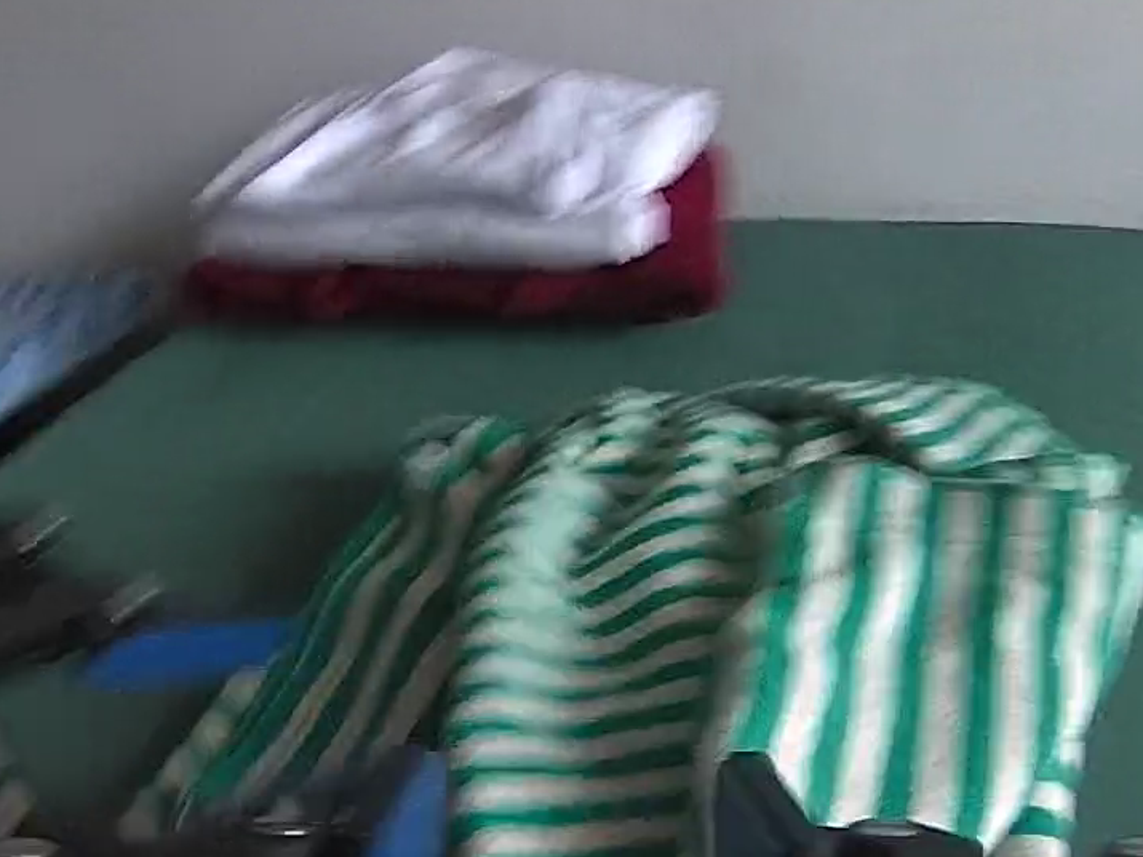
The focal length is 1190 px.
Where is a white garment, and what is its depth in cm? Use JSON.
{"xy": [480, 159], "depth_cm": 50.6}
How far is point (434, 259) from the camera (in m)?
0.539
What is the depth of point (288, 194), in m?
0.544
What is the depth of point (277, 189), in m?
0.546
